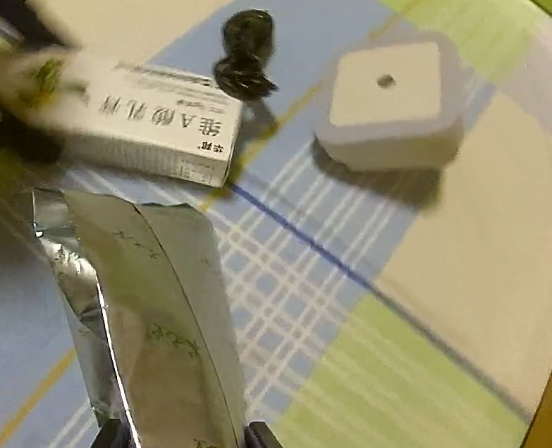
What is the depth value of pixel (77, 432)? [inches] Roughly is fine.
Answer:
The camera is 6 inches from pixel (77, 432).
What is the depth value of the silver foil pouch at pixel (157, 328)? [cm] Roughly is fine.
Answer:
Somewhere near 11 centimeters.
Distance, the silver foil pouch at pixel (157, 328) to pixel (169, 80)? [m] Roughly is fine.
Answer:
Best guess: 0.12 meters.
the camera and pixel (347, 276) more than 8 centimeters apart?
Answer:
Yes.
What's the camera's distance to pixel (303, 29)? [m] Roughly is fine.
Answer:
It's 0.27 meters away.
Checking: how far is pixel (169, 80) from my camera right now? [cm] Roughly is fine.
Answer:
Maybe 21 centimeters.
